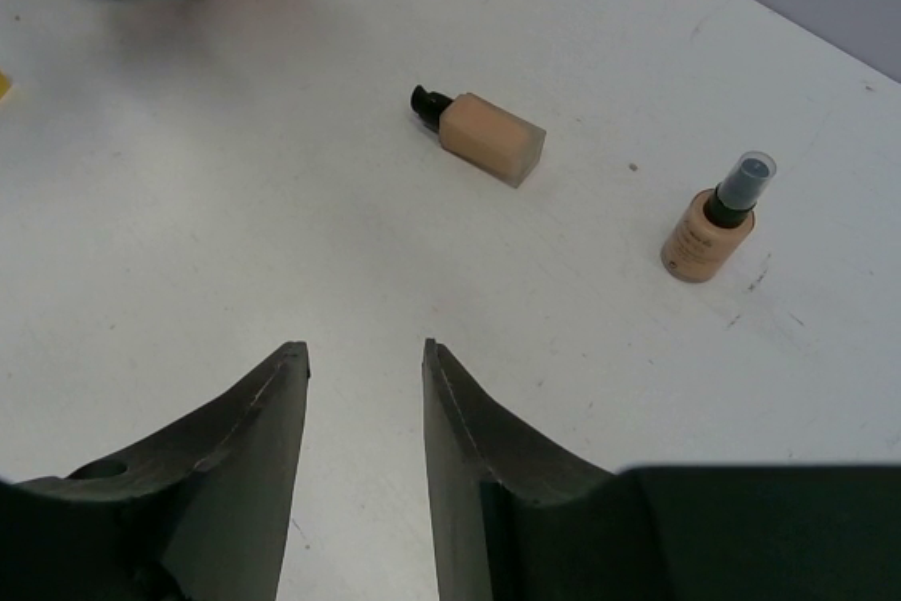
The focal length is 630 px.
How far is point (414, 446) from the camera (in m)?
0.35
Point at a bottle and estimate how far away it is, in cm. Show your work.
Location: (718, 219)
Edge pixels: (696, 195), (745, 236)
Apparent size = sqrt((745 - 696)^2 + (236 - 195)^2) = 64 px
Real size ≈ 3.5 cm
Depth = focal length * real size / apparent size = 630 * 3.5 / 64 = 34.5 cm
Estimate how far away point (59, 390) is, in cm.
37.4
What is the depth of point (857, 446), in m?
0.34
